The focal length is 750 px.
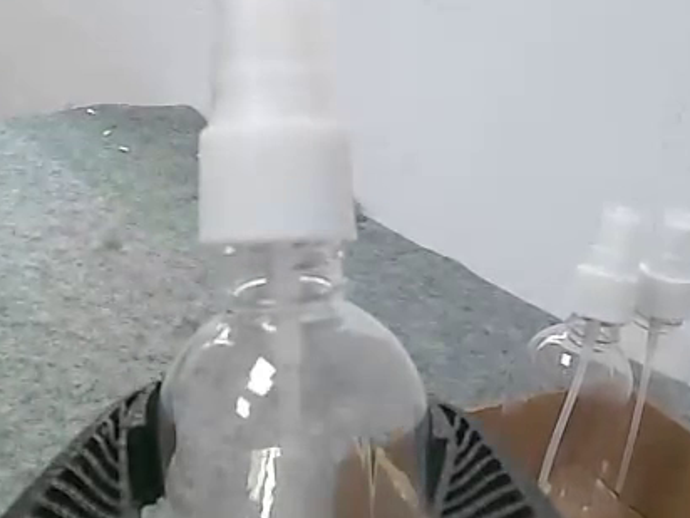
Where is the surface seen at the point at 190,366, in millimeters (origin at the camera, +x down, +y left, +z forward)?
(16, 24, 115)

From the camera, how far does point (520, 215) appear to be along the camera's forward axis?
1.873 ft

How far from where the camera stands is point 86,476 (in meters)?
0.103

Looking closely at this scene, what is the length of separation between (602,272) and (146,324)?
10.83 inches

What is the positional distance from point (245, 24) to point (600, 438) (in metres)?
0.300

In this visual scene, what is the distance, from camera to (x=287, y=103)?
0.099 m

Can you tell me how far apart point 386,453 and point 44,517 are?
48mm

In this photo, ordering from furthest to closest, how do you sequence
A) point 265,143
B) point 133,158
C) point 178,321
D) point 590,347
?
1. point 133,158
2. point 178,321
3. point 590,347
4. point 265,143

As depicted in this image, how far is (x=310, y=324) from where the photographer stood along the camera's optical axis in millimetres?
108

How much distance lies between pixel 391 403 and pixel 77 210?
0.510 metres

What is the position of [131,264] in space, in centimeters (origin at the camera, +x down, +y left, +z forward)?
(0.3, 14.8, 51.9)

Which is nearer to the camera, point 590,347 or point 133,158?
point 590,347

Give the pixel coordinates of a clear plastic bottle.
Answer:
(292, 423)

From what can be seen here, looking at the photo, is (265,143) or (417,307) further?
(417,307)

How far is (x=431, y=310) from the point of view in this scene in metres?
0.571

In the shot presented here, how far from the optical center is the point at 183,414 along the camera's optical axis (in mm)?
112

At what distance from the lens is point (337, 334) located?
110 mm

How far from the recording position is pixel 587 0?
20.02 inches
